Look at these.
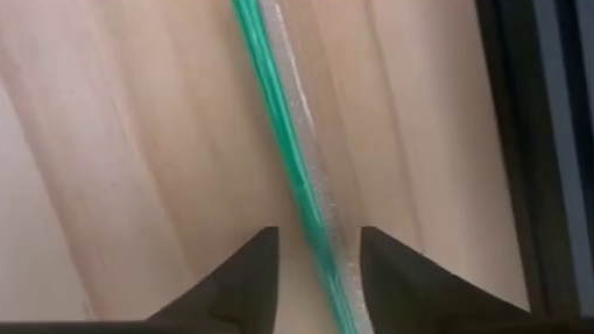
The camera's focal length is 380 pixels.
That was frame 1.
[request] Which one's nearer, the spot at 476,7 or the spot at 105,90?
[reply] spot at 105,90
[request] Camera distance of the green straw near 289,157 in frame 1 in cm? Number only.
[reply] 10.5
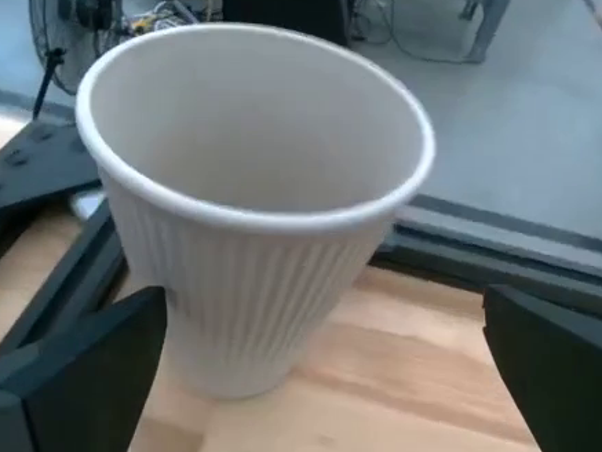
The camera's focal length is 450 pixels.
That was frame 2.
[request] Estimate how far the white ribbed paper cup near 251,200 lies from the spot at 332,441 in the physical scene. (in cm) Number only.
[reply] 9.3
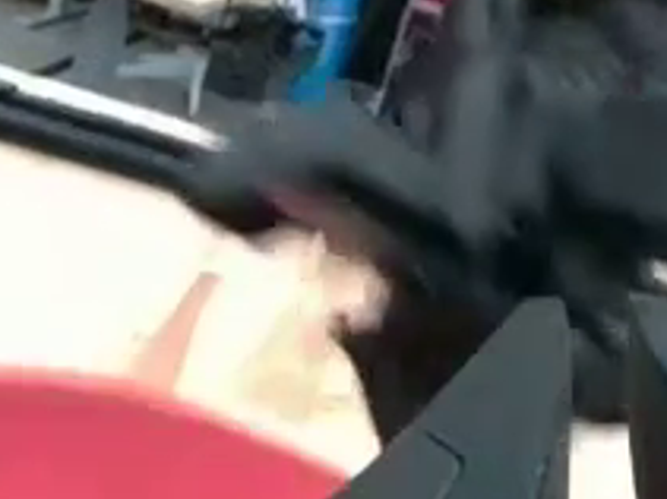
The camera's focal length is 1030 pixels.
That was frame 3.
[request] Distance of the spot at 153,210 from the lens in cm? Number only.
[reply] 75.0
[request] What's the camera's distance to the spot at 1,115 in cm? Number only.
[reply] 81.6
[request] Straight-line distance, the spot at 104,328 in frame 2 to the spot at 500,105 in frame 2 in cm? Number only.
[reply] 236.7
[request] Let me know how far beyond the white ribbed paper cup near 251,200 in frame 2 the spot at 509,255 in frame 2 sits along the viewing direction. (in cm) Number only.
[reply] 6.3
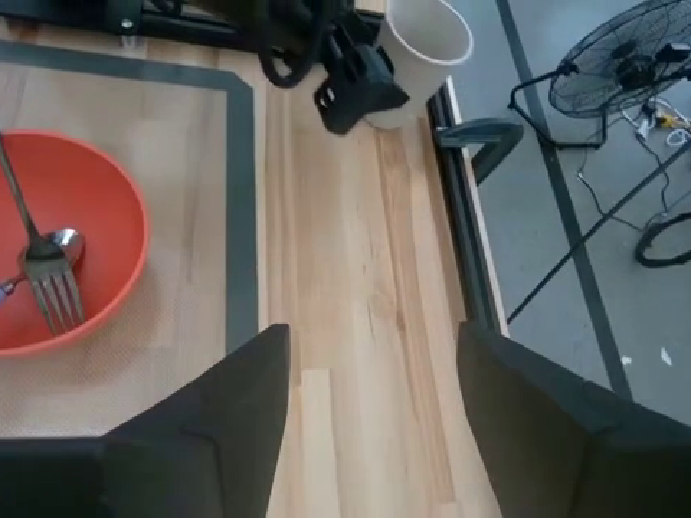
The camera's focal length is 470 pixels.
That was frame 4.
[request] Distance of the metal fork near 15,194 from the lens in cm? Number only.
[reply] 29.3
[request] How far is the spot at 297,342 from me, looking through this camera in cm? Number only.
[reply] 37.2
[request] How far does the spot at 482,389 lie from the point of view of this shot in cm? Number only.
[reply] 9.2
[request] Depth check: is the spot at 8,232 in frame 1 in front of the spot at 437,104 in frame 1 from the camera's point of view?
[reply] Yes
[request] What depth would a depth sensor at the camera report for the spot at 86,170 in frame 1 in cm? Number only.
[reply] 9.4
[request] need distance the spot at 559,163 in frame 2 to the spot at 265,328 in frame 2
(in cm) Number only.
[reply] 211.4
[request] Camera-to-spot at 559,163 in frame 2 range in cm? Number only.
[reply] 190.0
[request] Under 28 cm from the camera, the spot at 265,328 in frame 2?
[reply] Yes
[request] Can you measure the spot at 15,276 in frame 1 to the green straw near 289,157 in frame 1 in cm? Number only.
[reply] 7.7
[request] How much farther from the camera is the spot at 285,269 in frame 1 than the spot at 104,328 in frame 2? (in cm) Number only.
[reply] 3.1
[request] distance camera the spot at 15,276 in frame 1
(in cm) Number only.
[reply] 9.3
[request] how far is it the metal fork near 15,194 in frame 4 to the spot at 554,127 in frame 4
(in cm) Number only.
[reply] 197.6
